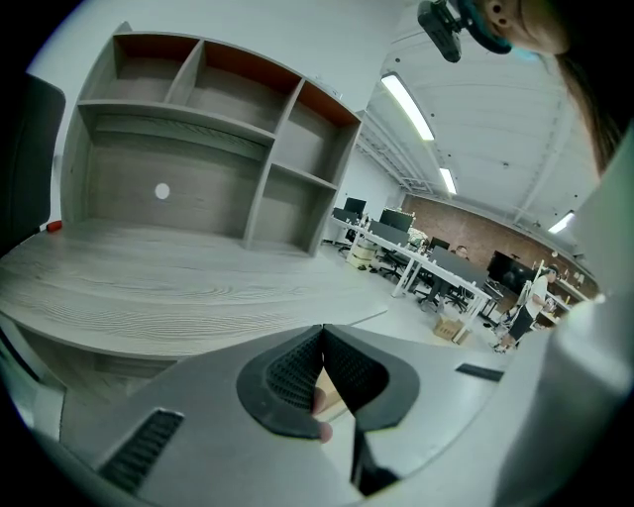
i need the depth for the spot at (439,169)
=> 2.43 m
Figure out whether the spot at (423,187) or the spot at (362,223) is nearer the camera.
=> the spot at (362,223)
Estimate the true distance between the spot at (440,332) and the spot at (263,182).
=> 2.36 m
